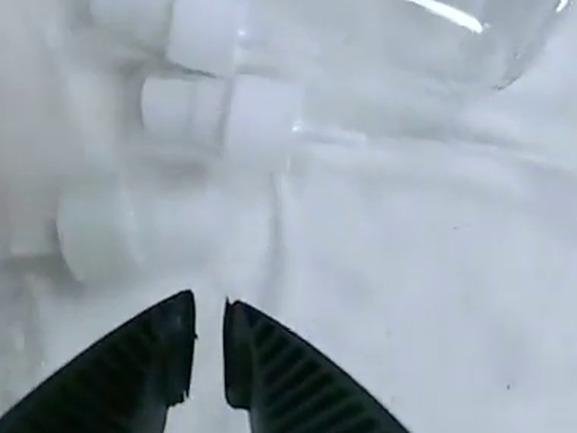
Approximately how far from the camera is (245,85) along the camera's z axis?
0.191m

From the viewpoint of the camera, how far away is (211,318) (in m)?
0.192

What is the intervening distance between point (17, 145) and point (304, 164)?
8.2 centimetres

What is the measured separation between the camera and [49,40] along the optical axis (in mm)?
195

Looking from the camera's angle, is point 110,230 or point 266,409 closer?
point 266,409

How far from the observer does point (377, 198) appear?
0.631 ft

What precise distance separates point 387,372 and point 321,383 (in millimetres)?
82

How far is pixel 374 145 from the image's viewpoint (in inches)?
7.60

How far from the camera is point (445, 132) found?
0.635 ft

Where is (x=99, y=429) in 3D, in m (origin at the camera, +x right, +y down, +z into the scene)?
(-0.028, 0.032, 0.099)

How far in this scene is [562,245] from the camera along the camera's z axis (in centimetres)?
19.2

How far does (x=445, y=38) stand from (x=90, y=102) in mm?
101

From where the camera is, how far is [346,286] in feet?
0.627

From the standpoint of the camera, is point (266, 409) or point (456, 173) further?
point (456, 173)

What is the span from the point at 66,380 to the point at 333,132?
10.9 cm

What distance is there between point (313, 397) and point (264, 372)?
0.43 inches

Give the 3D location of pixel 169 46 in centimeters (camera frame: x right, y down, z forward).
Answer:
(-3.3, -4.7, 19.1)

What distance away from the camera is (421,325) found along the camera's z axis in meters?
0.191

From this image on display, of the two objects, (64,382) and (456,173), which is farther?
(456,173)

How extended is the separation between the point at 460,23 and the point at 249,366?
0.401 feet

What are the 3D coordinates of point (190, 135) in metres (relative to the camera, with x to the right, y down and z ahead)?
(-0.028, -0.023, 0.192)
